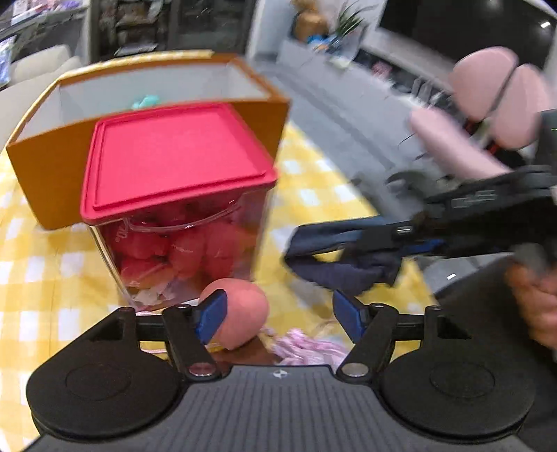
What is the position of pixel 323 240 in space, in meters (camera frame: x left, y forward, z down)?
(-0.035, 0.204, 0.007)

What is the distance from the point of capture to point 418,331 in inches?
3.36

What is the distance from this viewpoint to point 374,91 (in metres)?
1.459

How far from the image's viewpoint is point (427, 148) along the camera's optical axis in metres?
0.740

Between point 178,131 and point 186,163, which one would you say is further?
point 178,131

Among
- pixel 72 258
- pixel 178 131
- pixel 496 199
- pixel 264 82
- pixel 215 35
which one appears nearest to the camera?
pixel 496 199

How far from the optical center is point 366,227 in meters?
0.190

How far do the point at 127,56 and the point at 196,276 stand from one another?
252.4 centimetres

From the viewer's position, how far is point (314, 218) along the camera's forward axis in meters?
0.300

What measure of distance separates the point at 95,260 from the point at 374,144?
1.511 metres

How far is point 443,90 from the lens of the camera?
1.204 meters

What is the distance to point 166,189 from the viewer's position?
12.5cm

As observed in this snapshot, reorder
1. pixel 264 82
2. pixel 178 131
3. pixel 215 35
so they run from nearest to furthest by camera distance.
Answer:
1. pixel 178 131
2. pixel 264 82
3. pixel 215 35

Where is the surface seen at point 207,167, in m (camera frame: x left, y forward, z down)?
(0.043, 0.147, -0.038)

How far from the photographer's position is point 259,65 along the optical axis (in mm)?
2113

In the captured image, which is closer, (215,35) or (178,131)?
(178,131)

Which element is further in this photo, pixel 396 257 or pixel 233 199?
pixel 396 257

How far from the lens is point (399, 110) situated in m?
1.339

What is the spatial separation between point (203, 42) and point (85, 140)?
280.1 centimetres

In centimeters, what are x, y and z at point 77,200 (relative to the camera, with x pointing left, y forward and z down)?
(20.3, 20.2, -3.2)

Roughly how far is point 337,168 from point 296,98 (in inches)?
32.25

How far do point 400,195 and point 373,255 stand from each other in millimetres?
1066

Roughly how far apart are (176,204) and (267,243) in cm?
14.3
